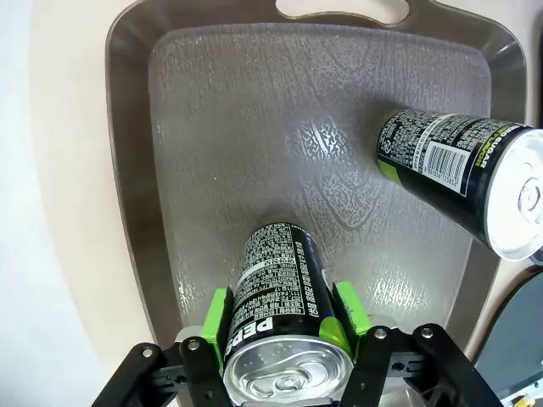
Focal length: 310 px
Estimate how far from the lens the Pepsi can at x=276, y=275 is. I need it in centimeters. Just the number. 13.9
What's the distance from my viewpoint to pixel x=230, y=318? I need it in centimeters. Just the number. 12.8
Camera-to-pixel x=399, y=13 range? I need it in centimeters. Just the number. 16.3
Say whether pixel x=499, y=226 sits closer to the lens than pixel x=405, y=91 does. Yes.
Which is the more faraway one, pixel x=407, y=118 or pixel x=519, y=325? pixel x=519, y=325
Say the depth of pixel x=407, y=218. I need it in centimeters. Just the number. 21.4
